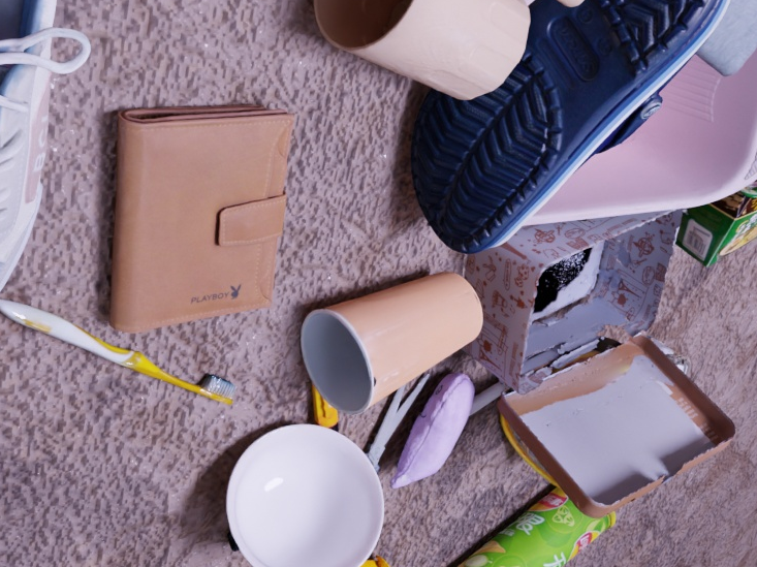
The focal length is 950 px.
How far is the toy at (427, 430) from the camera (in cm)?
81.0
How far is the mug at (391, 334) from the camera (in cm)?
69.1
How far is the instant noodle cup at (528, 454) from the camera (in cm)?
88.9
